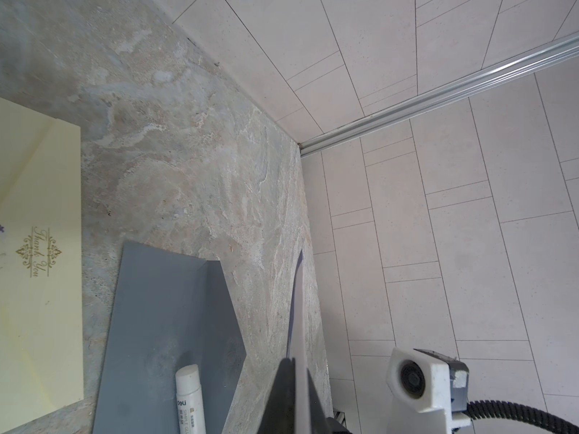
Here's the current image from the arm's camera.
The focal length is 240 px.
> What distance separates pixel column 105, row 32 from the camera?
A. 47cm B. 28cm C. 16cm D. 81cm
B.
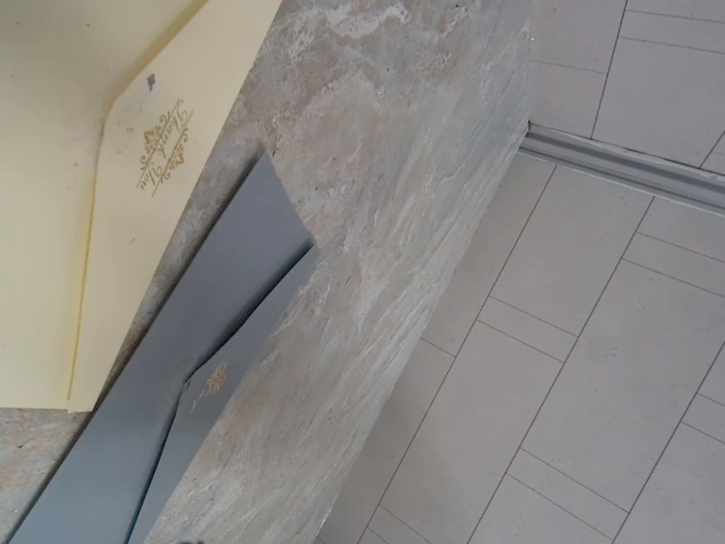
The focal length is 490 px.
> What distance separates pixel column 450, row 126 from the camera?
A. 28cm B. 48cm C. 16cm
B.
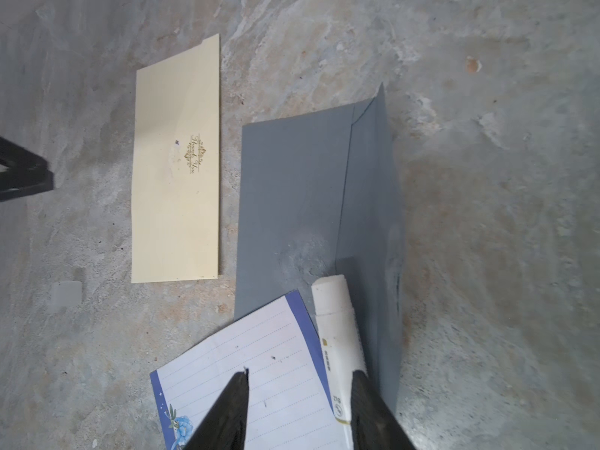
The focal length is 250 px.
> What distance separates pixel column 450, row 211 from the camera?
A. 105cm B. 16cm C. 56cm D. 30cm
B.
